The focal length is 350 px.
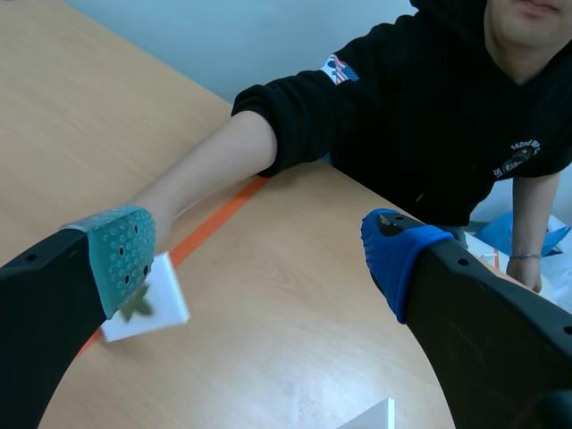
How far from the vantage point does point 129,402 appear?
30.7cm

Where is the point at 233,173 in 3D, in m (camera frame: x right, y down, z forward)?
(-0.073, -0.048, 0.438)

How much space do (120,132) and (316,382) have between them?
1.468 ft

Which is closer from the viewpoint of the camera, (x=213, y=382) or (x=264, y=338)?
(x=213, y=382)

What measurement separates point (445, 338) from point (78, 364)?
1.116 feet

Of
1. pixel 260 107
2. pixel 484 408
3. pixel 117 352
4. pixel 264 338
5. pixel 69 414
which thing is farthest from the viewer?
pixel 260 107

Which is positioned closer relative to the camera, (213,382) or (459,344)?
(459,344)

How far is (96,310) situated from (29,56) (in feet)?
2.213

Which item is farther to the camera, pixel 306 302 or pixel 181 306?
pixel 306 302

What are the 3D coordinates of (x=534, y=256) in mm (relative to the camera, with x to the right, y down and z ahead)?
(573, 103, 814)

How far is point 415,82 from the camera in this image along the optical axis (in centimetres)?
54.4

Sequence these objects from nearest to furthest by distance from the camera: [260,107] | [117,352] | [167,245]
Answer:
[117,352]
[167,245]
[260,107]

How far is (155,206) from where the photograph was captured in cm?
36.6

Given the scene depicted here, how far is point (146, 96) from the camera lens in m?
0.610

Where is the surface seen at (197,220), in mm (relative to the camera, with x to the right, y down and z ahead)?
(-125, 11, 468)

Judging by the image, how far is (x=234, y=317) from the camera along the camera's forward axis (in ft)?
1.293

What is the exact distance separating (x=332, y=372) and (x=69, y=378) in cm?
25.9

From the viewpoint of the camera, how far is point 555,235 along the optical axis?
1.591 metres

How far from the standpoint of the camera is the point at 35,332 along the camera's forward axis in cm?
7.8

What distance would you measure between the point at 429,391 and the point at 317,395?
0.146m

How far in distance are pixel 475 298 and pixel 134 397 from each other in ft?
1.086

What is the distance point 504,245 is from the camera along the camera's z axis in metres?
1.670

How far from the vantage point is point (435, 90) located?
0.541m
